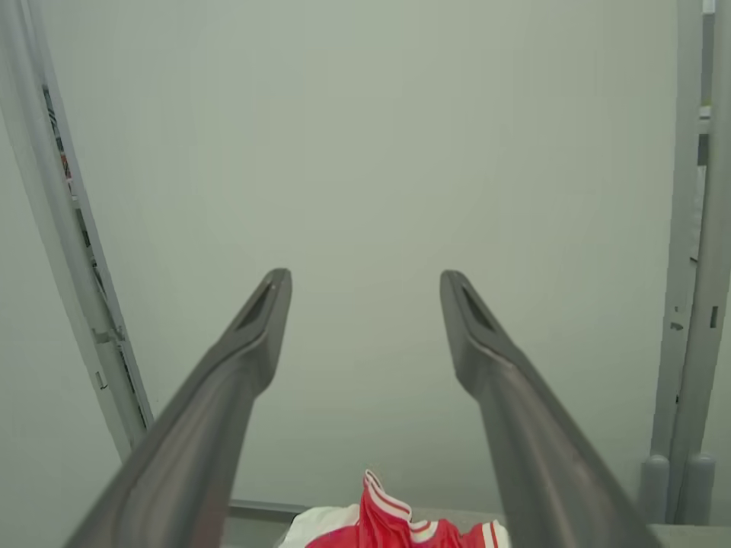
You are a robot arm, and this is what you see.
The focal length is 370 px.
Of the surface at (362,208) and the surface at (232,422), nearest the camera position is the surface at (232,422).
For the surface at (485,328) versus the surface at (100,132), the deeper object is the surface at (100,132).
For the surface at (178,256) versus the surface at (621,266), the deeper object is the surface at (178,256).
The estimated depth of the surface at (346,79) from the camera is 51.5 cm.
